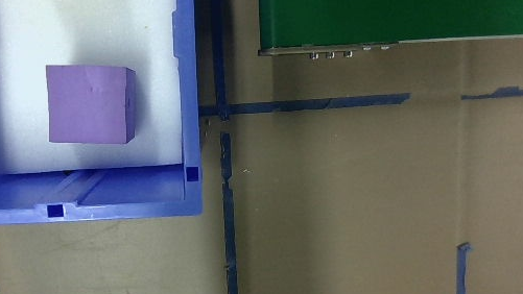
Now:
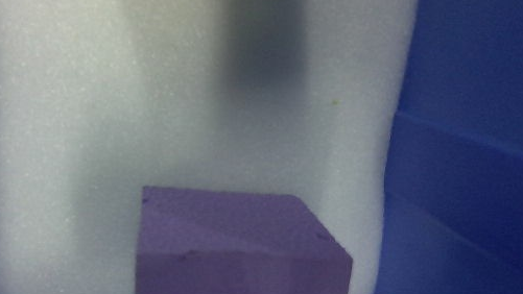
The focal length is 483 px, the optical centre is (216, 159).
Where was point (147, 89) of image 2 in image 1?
[63, 26]
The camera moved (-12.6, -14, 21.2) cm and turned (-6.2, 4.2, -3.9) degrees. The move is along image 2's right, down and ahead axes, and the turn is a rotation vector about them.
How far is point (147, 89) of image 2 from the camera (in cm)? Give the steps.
Match in image 1: (63, 26)
Lens distortion: small
Corrected for the turn = (63, 26) rotated by (6.2, -4.2, 3.9) degrees = (28, -49)
Shift in y = -49 - 89 = -138 px
Pixels from centre = -49 - 159 = -208 px
Depth = (focal length · move down - pixels from centre · move ahead) / shift = (483 · (-14) - (-208) · 21.2) / (-138) = (-6762 - (-4409.6)) / (-138) = -2352.4 / (-138) = 17.0 cm
